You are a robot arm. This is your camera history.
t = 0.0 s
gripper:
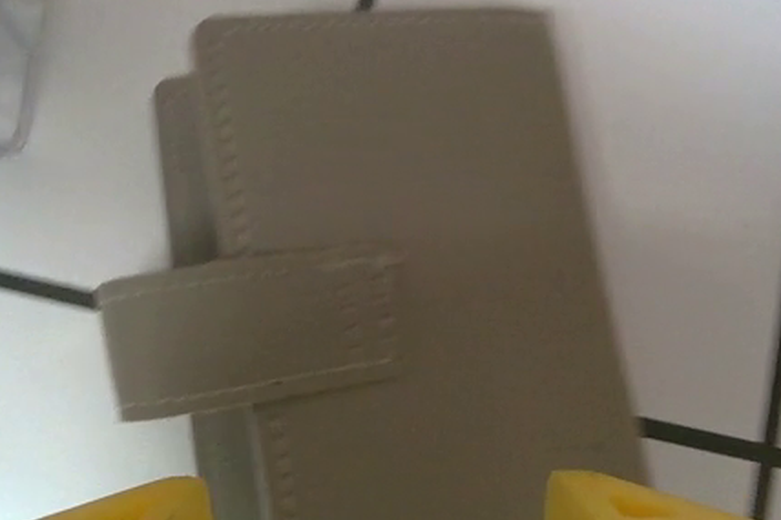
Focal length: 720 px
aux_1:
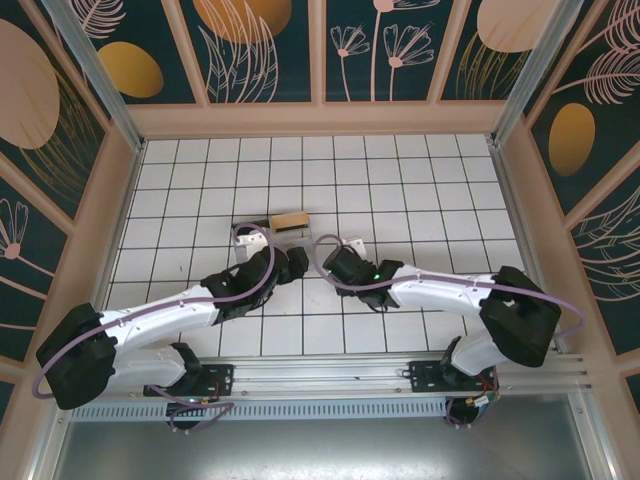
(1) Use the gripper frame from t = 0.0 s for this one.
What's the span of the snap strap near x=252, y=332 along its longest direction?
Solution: around 46 mm
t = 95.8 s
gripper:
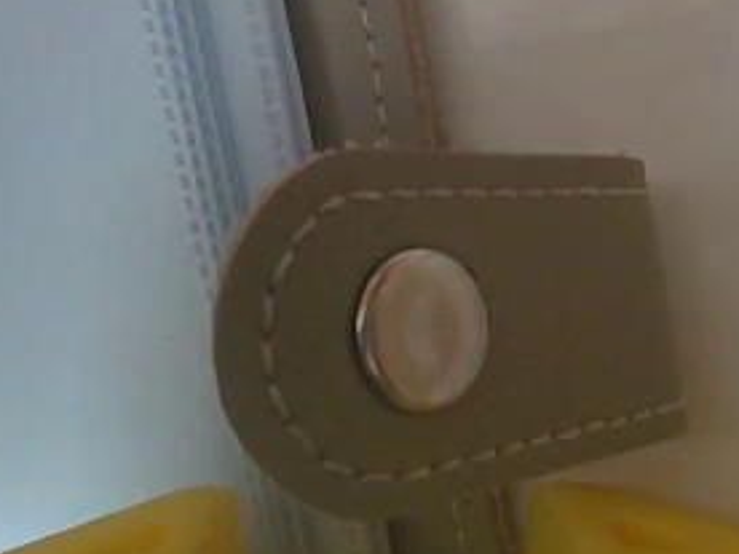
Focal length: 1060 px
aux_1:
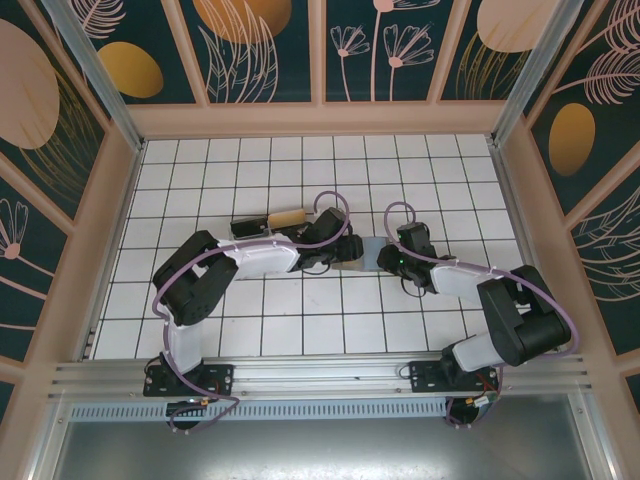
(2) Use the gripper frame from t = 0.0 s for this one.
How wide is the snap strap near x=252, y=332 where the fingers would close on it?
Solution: I'd estimate 22 mm.
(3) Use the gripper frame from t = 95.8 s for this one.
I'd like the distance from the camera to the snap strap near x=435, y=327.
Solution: Roughly 63 mm from the viewpoint.
